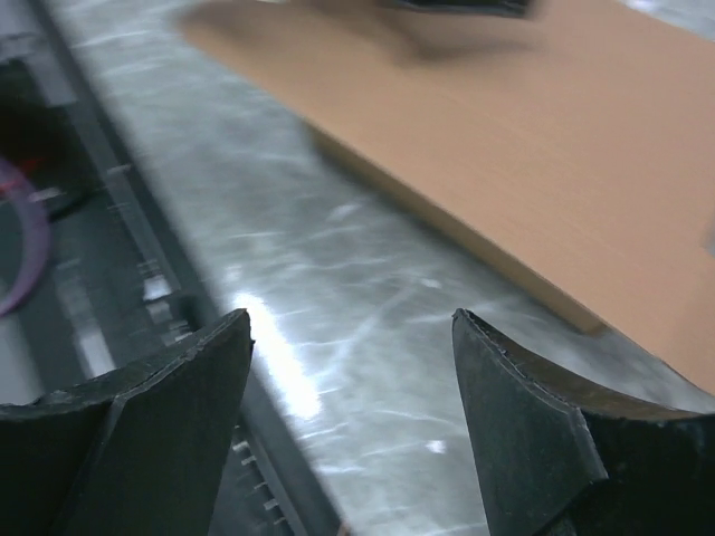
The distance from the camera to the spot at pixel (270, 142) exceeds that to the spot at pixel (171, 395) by 280 millimeters.
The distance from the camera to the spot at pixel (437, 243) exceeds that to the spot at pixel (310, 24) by 78 millimeters.
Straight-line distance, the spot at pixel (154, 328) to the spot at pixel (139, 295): 32 millimeters.
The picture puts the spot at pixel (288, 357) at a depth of 307 millimeters.
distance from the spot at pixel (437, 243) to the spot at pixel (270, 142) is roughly 167 millimeters
